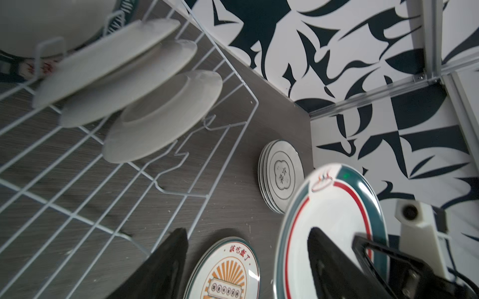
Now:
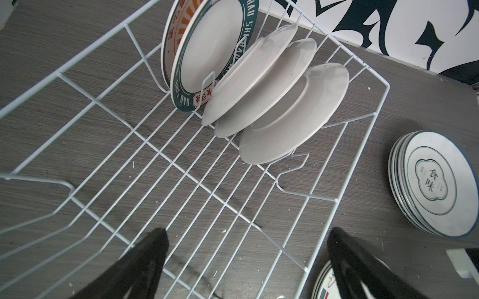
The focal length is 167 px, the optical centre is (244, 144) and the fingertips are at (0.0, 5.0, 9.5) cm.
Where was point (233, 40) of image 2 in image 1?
[102, 9]
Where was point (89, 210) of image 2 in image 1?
out of view
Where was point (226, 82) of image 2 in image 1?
[84, 53]
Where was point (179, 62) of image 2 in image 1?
out of view
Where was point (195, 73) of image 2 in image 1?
[23, 30]
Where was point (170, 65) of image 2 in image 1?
out of view
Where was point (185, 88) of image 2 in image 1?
[4, 48]
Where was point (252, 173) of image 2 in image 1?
[123, 173]
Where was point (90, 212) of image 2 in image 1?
out of view
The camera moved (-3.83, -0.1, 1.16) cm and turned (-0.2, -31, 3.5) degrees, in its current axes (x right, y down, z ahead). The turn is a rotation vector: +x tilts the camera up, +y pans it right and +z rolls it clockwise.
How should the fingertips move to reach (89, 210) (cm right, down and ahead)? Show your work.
Same point in image 1: out of view, so can't triangulate
Depth ~ 23.2 cm
Right of the camera ~ -21.5 cm
Down from the camera ~ 8.7 cm
From the fingertips = (right, down, depth) - fingertips = (-21.5, 8.7, 23.2) - (0.0, 5.0, 9.5) = (-21.5, 3.7, 13.7) cm
Between the fingers? no
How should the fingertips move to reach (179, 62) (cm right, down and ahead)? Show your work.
Same point in image 1: out of view, so can't triangulate
Depth ~ 17.6 cm
Right of the camera ~ -6.9 cm
Down from the camera ~ -8.1 cm
From the fingertips = (right, down, depth) - fingertips = (-6.9, -8.1, 17.6) - (0.0, 5.0, 9.5) = (-6.9, -13.1, 8.1) cm
Between the fingers? no
